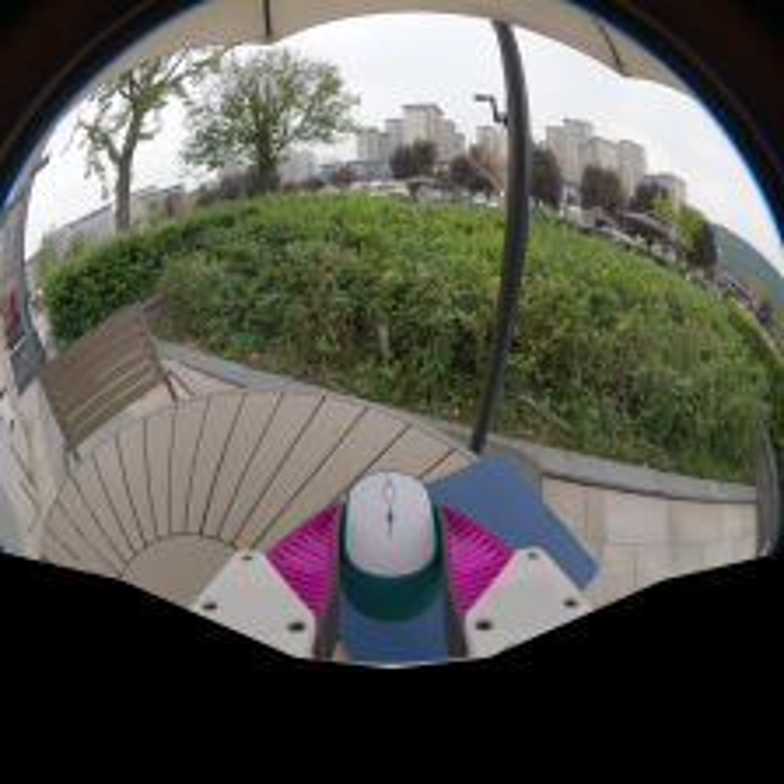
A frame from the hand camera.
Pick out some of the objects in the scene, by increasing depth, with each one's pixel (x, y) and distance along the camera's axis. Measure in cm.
- blue mouse pad: [491, 491]; 32.3 cm
- black metal pole: [519, 145]; 40.5 cm

